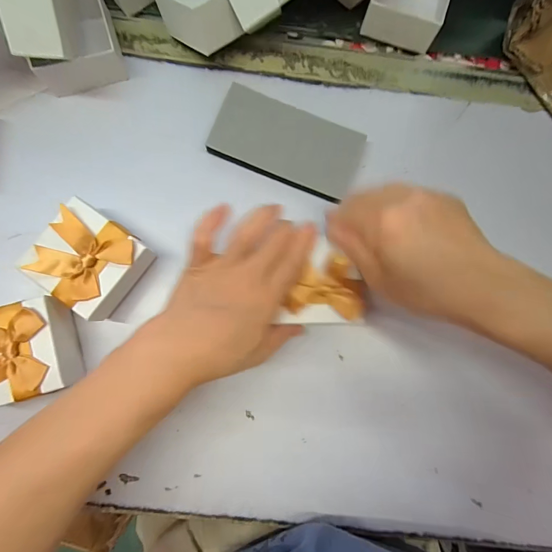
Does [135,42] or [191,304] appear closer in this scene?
[191,304]

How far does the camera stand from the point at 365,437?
27.9cm

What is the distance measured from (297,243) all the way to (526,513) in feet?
0.980

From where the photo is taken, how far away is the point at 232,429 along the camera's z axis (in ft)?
0.892

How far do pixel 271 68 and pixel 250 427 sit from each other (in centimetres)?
32.5

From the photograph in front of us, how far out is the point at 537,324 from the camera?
0.174 metres

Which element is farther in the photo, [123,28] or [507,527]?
[123,28]

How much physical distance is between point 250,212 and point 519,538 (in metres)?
0.346

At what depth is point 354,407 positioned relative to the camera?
0.930 feet

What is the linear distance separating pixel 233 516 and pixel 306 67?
1.311ft

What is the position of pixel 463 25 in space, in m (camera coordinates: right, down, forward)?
(0.197, -0.263, 0.343)

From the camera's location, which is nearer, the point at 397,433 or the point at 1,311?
the point at 1,311

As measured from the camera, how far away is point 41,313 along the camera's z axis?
0.239 metres

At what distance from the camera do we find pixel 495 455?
0.922ft

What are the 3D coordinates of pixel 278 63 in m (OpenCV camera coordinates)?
(0.003, -0.201, 0.310)

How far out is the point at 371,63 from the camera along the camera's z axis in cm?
31.6

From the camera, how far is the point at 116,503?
26.1 cm

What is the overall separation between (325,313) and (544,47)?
342 millimetres

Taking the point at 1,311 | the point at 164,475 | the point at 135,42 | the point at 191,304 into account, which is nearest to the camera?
the point at 191,304

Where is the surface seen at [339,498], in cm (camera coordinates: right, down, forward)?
(5.2, 18.2, 26.8)

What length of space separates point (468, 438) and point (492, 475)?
0.035 metres

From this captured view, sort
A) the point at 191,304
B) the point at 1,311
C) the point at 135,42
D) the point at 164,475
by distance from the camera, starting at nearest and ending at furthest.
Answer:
the point at 191,304 → the point at 1,311 → the point at 164,475 → the point at 135,42

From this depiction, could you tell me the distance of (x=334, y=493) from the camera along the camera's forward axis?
0.880ft
